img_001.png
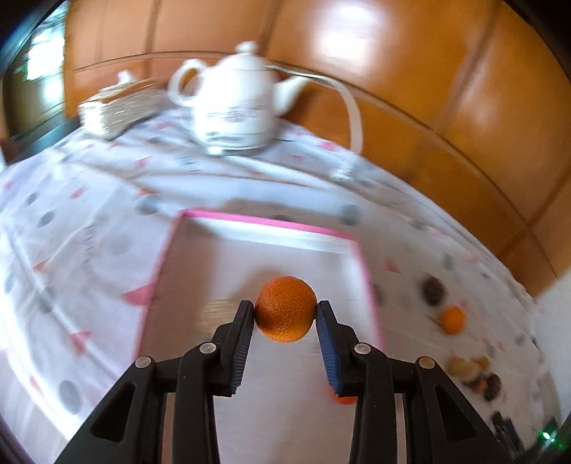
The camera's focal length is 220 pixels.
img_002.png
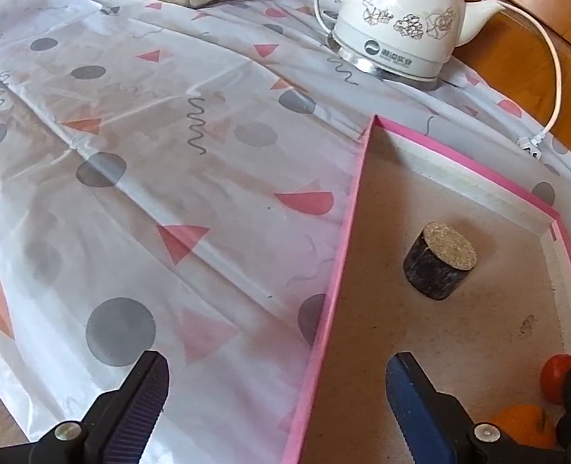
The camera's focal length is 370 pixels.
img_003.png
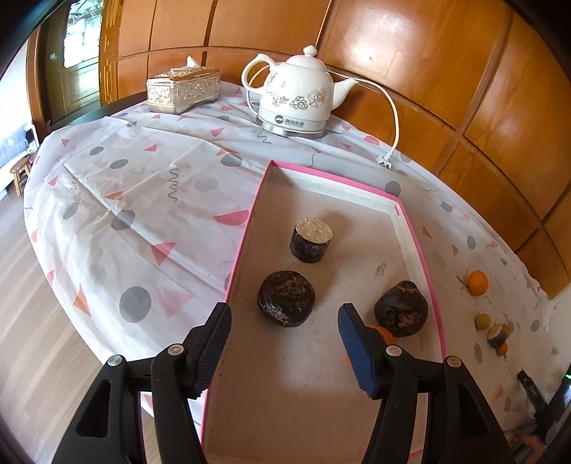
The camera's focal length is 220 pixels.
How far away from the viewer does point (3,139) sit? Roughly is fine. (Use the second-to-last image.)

187 millimeters

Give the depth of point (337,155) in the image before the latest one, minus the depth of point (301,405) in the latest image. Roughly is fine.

135 millimeters

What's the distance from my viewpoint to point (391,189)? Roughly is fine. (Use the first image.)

381 millimeters

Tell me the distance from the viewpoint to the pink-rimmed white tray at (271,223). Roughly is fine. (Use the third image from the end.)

216 millimeters

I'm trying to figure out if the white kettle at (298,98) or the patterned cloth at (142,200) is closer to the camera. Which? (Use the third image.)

the patterned cloth

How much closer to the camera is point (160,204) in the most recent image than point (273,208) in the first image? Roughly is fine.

56 millimeters

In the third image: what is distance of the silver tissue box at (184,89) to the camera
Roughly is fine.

355 millimeters

